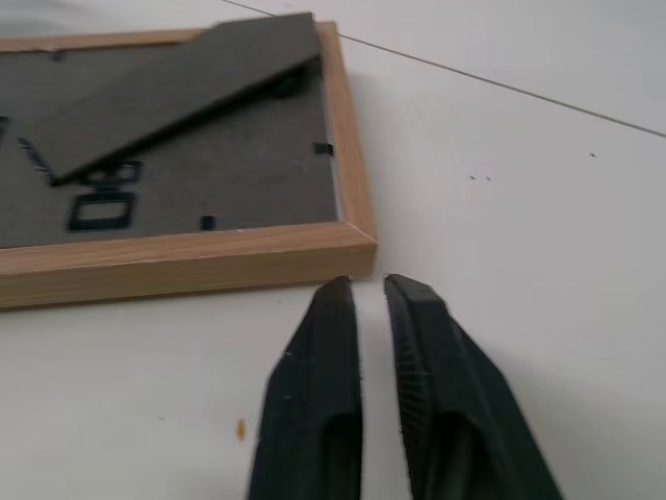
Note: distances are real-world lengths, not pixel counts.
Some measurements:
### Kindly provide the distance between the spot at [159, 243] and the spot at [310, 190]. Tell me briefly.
About 53 mm apart.

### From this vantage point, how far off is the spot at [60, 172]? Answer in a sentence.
The depth is 138 mm.

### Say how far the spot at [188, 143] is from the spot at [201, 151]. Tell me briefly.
Just about 10 mm.

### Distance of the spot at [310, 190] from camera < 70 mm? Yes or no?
No.

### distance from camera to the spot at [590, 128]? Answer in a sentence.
That's 198 mm.

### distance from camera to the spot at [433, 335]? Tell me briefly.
69 mm or so.

